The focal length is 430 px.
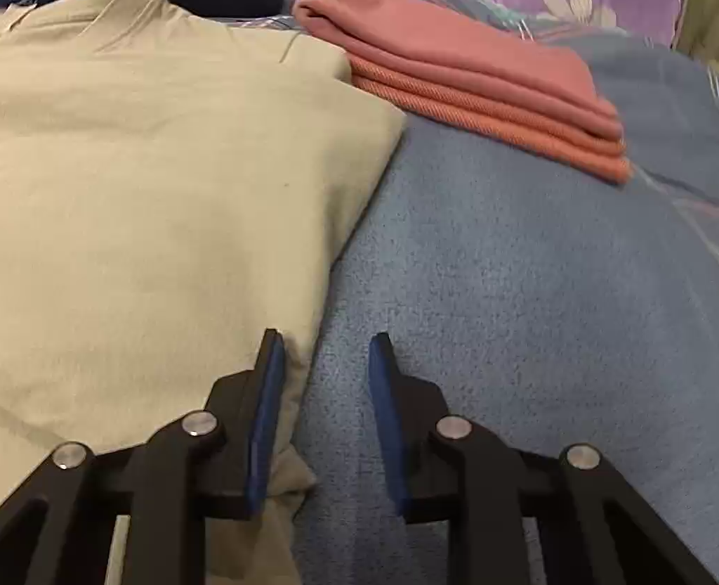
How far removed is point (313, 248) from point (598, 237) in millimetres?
135

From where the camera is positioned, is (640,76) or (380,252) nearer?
(380,252)

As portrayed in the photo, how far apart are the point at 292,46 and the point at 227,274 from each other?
12.4cm

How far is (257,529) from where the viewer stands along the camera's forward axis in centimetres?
8.3

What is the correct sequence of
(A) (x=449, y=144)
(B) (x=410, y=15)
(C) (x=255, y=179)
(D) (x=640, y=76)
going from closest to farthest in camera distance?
(C) (x=255, y=179)
(A) (x=449, y=144)
(B) (x=410, y=15)
(D) (x=640, y=76)

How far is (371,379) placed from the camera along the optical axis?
11.1 centimetres

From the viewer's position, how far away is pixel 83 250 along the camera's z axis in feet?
0.361

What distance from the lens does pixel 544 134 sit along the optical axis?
207 mm

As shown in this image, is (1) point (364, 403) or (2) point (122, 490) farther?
(1) point (364, 403)

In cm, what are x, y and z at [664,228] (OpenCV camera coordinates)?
(17.2, -2.9, 19.6)

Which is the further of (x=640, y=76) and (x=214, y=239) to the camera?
(x=640, y=76)

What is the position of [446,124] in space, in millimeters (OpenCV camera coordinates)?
(46, -83, 204)

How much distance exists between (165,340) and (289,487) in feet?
0.156

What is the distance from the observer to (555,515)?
67 millimetres

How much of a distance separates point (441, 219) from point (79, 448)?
13.9 centimetres

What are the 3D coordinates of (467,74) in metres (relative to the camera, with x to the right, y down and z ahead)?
(0.057, -0.108, 0.195)

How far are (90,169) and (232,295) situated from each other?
0.077m

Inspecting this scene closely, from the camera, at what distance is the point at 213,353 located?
102 millimetres

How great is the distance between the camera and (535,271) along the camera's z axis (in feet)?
0.510

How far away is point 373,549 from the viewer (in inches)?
3.66

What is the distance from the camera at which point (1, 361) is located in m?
0.086

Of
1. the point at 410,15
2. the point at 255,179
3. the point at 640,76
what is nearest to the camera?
the point at 255,179

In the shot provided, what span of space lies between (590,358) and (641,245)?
3.37 inches
